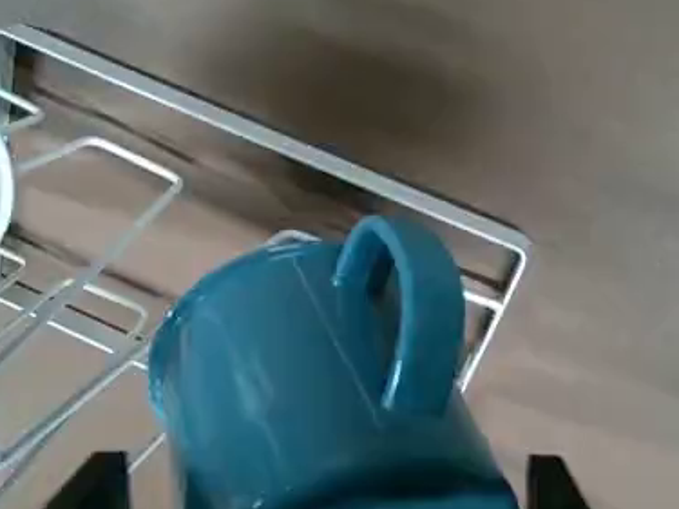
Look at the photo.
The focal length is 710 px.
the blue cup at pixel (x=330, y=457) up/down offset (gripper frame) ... up by 1.7 cm
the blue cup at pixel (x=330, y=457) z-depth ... 12.1 cm
